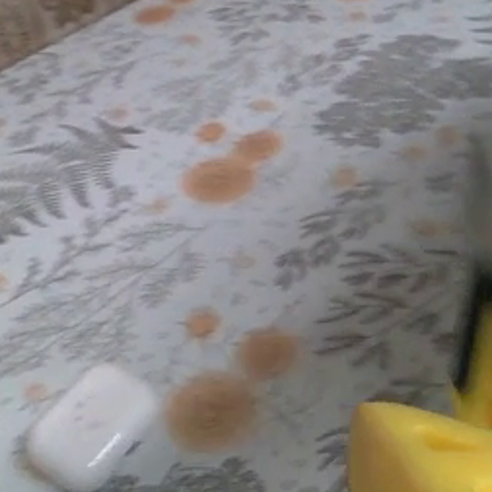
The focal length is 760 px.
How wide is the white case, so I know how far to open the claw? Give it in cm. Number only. 4
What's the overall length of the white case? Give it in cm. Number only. 6
